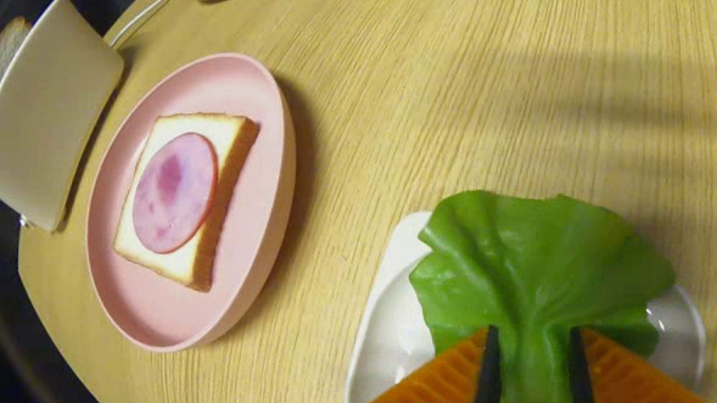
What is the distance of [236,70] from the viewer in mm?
250

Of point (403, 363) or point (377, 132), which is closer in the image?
point (403, 363)

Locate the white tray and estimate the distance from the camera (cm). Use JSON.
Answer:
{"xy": [386, 329], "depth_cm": 17.2}

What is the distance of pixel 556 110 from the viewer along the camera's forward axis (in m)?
0.176

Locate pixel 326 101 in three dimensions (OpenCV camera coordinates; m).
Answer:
(-0.023, -0.069, 0.244)

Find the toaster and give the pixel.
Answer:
(44, 110)

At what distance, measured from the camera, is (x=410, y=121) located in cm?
21.2

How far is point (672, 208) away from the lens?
134mm

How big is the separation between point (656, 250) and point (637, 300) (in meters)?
0.035

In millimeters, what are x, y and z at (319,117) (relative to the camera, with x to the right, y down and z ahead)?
(-26, -56, 241)

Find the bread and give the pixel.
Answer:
(188, 194)

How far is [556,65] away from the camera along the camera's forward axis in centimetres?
18.5

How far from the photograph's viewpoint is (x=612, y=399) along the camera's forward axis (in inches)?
3.06

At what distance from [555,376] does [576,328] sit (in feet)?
0.072

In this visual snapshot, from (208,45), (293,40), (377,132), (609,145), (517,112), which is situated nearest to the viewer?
(609,145)

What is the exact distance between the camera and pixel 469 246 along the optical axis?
14.6 cm

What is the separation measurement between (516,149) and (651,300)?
10.3 centimetres

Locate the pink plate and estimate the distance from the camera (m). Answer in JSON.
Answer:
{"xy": [258, 122], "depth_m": 0.241}

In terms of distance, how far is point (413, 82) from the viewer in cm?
22.1

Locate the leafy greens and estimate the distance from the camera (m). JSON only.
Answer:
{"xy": [537, 274], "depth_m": 0.132}

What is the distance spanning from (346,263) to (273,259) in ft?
0.120

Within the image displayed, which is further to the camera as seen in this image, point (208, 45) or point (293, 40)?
point (208, 45)
